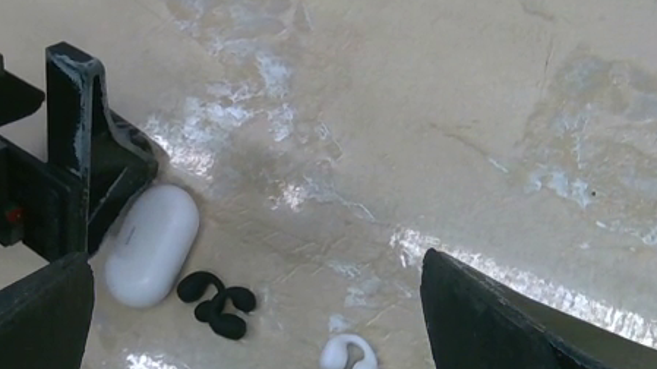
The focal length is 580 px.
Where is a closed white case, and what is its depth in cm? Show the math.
Position in the image: (149, 243)
Edges: (125, 303), (176, 186)
Size in pixels = sqrt((176 - 125)^2 + (303 - 186)^2) = 128 px
Actual size ≈ 6.6 cm
Distance = focal length * actual size / size in pixels = 580 * 6.6 / 128 = 29.9 cm
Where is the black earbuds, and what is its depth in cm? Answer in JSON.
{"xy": [217, 303], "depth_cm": 29.4}
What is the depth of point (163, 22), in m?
0.361
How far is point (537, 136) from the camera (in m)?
0.283
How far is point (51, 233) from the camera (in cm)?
24.7
